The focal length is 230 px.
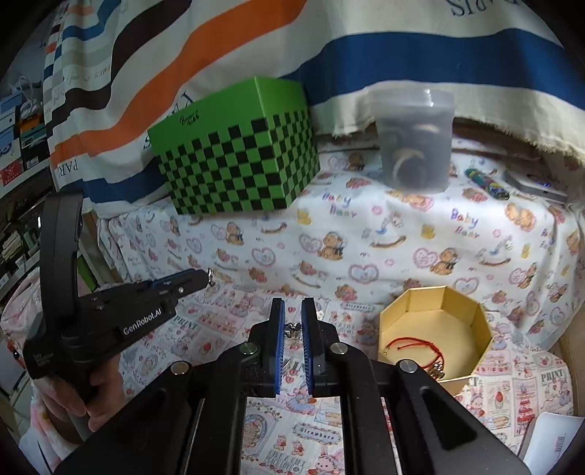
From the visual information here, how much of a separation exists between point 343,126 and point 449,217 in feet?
0.473

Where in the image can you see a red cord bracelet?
(417, 341)

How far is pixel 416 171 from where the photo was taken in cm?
18.4

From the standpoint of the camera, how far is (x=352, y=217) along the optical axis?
0.715 ft

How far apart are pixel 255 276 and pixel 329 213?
159 millimetres

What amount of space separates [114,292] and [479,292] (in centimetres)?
39.1

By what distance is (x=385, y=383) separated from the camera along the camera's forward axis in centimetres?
6.4

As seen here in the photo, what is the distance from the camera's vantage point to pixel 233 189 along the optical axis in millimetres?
226

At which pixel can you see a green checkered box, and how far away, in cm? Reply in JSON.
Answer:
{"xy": [238, 154], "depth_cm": 19.7}

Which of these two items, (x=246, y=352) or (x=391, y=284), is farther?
(x=391, y=284)

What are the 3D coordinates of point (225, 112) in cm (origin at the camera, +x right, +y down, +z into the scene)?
(-6.2, -12.4, 17.4)

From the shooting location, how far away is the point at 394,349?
0.668 feet

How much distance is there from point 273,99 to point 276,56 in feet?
0.476

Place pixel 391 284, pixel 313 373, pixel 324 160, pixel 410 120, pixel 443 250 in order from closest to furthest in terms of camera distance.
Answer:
pixel 313 373 < pixel 410 120 < pixel 443 250 < pixel 391 284 < pixel 324 160

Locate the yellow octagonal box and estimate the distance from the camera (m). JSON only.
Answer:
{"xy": [472, 329], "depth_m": 0.181}

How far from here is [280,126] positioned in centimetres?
19.2

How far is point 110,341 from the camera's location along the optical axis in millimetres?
82

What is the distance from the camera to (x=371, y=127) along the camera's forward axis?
0.257 meters

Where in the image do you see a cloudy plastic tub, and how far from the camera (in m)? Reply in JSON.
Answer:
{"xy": [413, 143], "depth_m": 0.169}

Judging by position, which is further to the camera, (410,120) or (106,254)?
(106,254)

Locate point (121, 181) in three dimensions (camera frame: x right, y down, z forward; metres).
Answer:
(-0.340, -0.128, 0.335)
